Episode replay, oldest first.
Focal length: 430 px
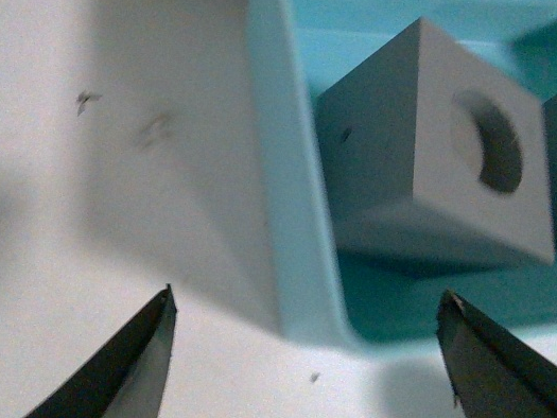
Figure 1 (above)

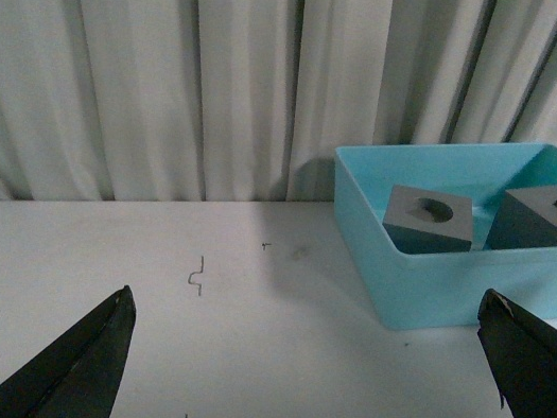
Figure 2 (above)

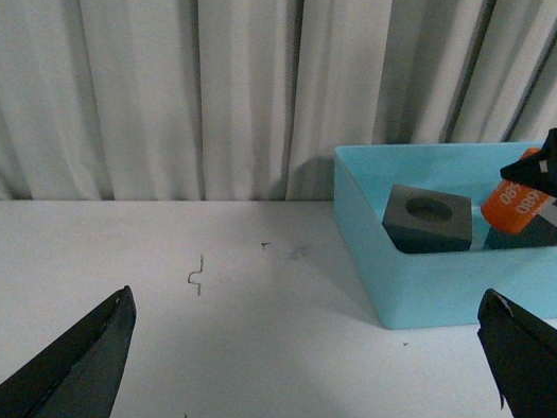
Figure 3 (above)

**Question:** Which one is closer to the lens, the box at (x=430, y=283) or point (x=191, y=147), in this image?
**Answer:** the box at (x=430, y=283)

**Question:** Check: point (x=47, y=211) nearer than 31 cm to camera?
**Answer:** no

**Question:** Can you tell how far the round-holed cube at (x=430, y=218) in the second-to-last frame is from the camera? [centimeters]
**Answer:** 48.4 cm

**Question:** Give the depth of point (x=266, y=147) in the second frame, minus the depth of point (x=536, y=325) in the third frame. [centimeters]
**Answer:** 50.0 cm

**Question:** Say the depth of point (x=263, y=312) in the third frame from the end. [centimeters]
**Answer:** 23.5 cm

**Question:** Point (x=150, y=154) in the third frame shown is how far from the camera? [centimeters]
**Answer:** 57.2 cm

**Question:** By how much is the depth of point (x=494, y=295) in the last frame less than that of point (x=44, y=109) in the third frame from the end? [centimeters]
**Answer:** 15.0 cm

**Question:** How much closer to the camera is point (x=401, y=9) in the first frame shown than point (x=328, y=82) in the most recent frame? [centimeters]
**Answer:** 21.5 cm

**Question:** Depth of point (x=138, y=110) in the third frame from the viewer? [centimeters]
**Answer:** 53.4 cm

